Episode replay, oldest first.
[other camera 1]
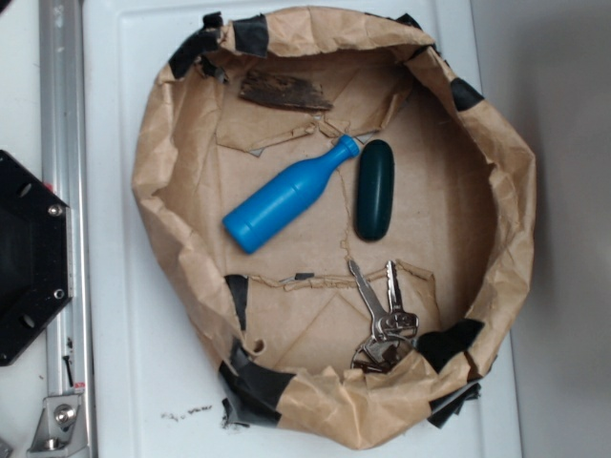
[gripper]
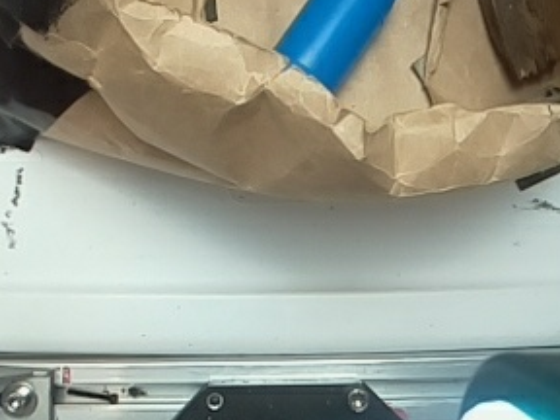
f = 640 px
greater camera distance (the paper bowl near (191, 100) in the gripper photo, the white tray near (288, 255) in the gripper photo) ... the white tray
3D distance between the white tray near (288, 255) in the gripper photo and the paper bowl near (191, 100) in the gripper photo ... 0.116m
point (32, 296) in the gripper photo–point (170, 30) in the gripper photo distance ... 0.151m
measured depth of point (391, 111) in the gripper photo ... 0.291m
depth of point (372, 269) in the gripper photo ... 0.291m
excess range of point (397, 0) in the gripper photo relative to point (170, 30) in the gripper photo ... 0.112m
